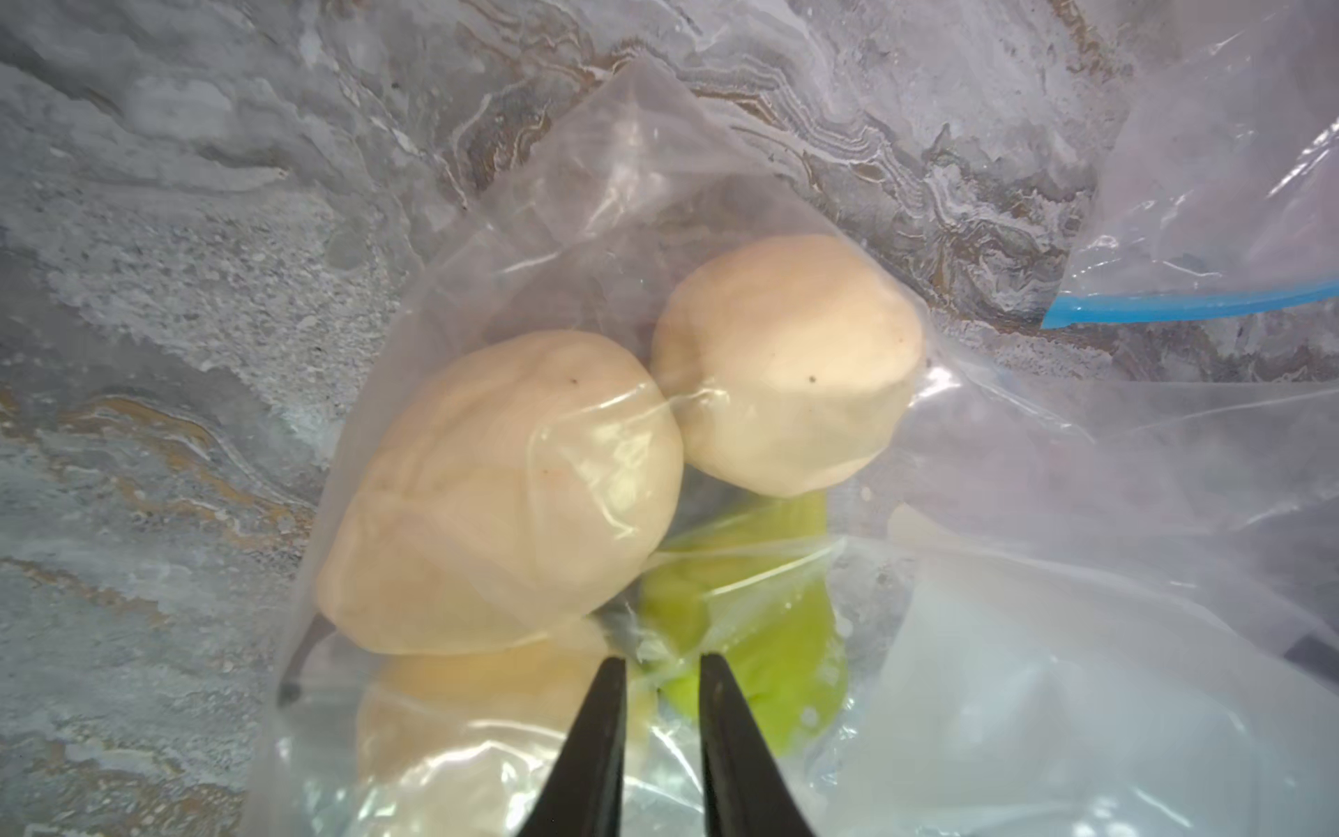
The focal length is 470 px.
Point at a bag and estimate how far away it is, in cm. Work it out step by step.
Position in the image: (1178, 242)
Edges: (1190, 56), (1190, 319)
Span in the image = 319 - 56 = 263 px
Real span: about 12.6 cm
Depth = focal length * real span / span in the image = 470 * 12.6 / 263 = 22.5 cm
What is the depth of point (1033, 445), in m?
0.23
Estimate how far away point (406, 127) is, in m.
0.14
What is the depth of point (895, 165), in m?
0.19
